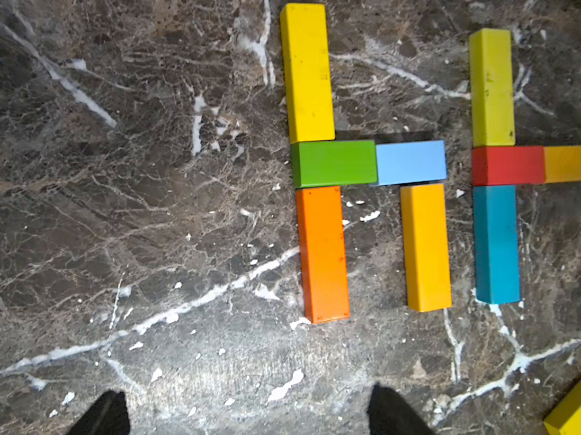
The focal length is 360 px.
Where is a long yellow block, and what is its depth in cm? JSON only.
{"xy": [493, 124], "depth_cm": 28.9}
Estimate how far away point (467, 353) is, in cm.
29.8
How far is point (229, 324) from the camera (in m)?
0.249
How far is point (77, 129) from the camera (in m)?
0.227
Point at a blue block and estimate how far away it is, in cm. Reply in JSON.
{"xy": [497, 243], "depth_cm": 28.9}
